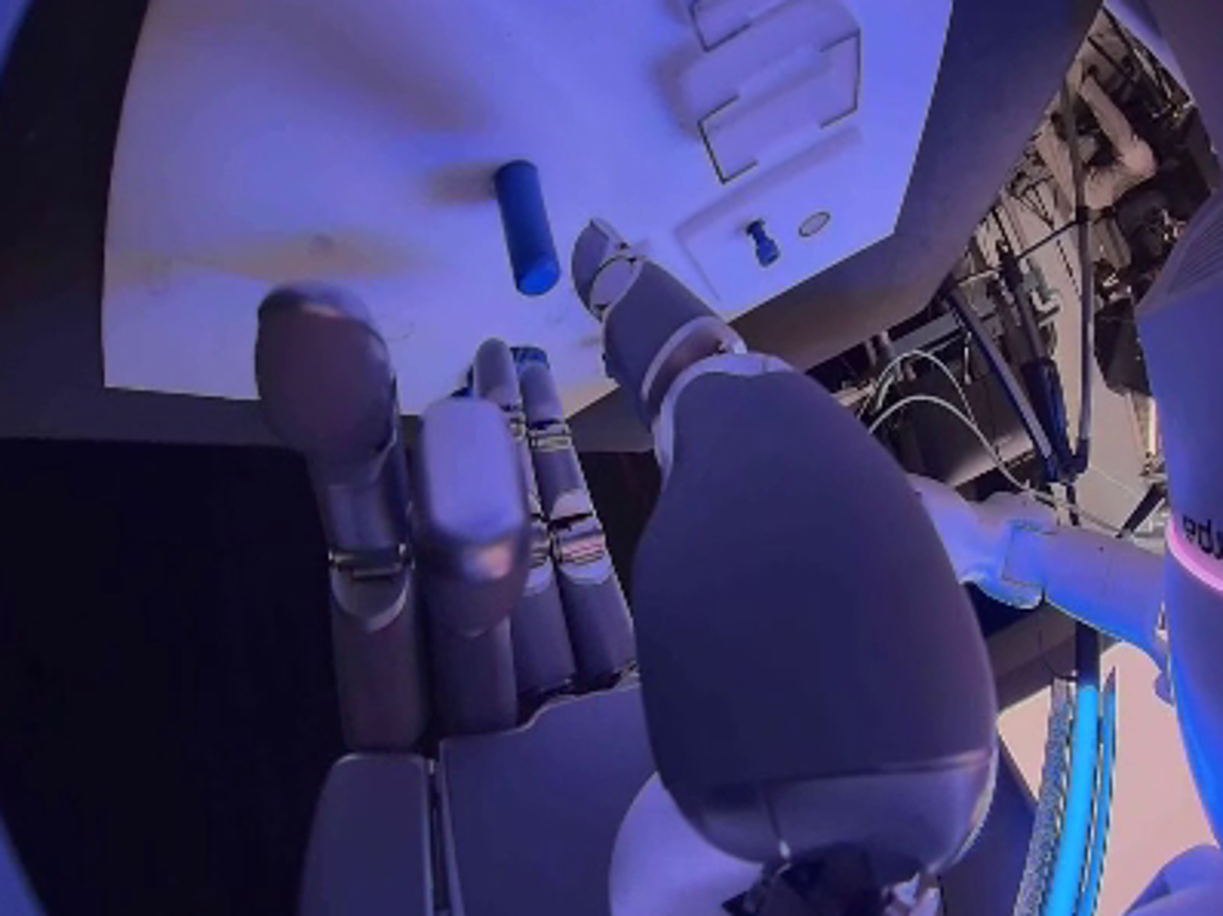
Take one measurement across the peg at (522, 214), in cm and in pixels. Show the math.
Real size: about 4.3 cm
Opposite edges: (510, 164), (541, 293)
Apparent size = sqrt((541 - 510)^2 + (293 - 164)^2) = 133 px
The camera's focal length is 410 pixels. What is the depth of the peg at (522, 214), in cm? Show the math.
Depth = focal length * real size / apparent size = 410 * 4.3 / 133 = 13.3 cm
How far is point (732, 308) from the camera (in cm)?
33.4
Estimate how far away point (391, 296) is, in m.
0.17
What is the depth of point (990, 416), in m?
1.18
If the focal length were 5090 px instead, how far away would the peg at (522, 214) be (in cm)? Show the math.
Depth = focal length * real size / apparent size = 5090 * 4.3 / 133 = 164.6 cm
